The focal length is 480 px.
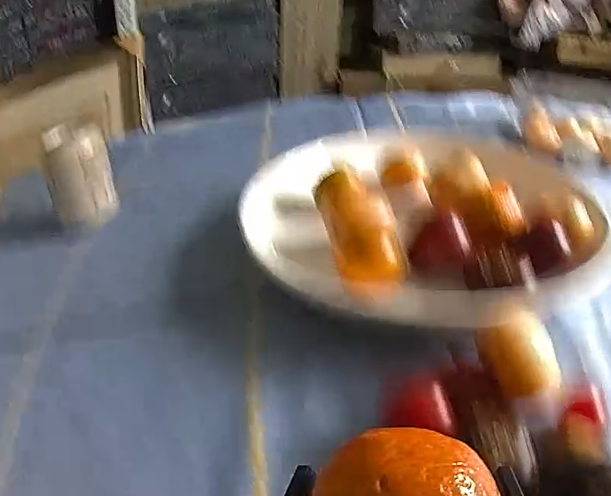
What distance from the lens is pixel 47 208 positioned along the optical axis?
0.469 meters

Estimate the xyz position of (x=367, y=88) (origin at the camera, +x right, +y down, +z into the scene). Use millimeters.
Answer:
(162, -479, 1354)

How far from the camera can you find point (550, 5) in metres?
1.107

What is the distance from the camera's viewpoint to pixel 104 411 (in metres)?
0.233

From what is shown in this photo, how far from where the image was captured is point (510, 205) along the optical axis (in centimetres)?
29.0

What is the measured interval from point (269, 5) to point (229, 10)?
109mm

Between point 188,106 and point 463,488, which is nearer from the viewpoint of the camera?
point 463,488

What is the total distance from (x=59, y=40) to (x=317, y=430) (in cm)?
150.6

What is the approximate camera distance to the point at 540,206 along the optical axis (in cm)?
29.3

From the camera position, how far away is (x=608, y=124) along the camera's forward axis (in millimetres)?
469

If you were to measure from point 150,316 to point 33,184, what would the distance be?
38.5 centimetres

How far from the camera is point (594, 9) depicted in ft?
3.680

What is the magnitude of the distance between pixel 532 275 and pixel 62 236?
1.295 ft

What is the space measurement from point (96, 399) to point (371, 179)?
0.275 m

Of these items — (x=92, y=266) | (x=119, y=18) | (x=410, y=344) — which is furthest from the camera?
(x=119, y=18)

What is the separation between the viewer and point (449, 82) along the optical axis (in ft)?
4.333

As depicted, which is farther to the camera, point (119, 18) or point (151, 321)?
point (119, 18)

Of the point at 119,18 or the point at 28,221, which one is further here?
the point at 119,18

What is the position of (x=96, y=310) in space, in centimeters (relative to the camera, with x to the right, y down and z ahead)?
(-14.8, 3.6, 30.9)

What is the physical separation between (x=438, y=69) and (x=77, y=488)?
137.1 cm

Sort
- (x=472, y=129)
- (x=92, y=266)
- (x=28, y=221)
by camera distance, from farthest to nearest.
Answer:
(x=472, y=129) > (x=28, y=221) > (x=92, y=266)

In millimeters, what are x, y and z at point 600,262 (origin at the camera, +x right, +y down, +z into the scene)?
(169, 2, 239)

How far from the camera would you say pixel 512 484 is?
0.090 metres
